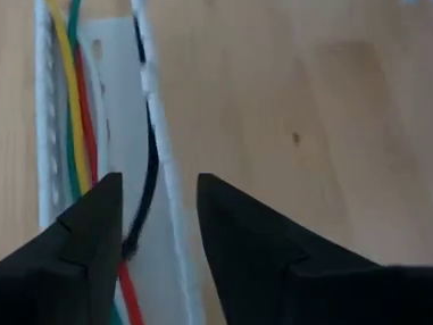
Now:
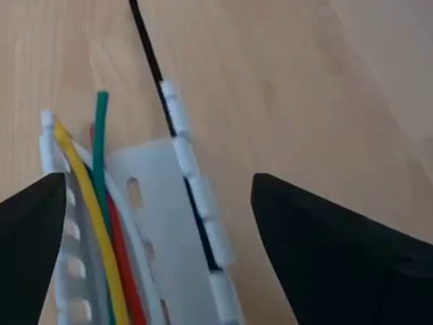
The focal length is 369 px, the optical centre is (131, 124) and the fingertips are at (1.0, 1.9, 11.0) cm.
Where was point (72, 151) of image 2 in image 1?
[54, 6]
